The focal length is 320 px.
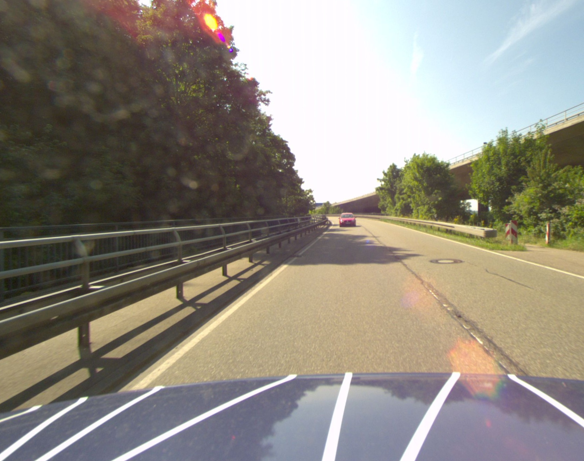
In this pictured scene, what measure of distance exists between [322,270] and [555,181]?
1373 cm

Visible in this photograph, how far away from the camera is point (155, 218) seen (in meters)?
27.3

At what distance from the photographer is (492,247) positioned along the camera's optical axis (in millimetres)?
12283

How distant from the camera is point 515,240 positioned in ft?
38.2

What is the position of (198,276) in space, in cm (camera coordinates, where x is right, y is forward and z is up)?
(-157, 611, -80)

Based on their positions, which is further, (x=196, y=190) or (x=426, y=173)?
(x=426, y=173)

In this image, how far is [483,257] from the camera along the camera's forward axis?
10131 mm

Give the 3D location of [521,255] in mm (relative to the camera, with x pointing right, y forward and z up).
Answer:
(8698, 10698, -968)

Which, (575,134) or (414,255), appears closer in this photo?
(414,255)

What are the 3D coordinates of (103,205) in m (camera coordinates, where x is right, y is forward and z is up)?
(-7.98, 15.65, 1.16)

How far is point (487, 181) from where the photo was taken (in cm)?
2187

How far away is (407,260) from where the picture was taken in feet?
34.4

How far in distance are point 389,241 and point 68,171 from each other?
1864cm

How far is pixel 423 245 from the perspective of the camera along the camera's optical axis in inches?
568

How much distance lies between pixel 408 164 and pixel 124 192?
36.7m

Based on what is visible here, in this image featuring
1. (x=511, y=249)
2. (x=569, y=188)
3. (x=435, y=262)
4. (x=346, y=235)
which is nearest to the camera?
(x=435, y=262)

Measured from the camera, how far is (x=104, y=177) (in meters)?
16.9

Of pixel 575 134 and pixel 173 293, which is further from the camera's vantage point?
pixel 575 134

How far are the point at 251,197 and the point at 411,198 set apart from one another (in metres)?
21.1

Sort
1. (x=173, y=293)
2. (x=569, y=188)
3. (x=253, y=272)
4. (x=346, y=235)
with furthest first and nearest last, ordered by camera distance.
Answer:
(x=346, y=235) → (x=569, y=188) → (x=253, y=272) → (x=173, y=293)

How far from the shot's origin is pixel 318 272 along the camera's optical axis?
29.3 ft

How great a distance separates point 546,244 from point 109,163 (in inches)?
916

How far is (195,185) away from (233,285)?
15.3 meters
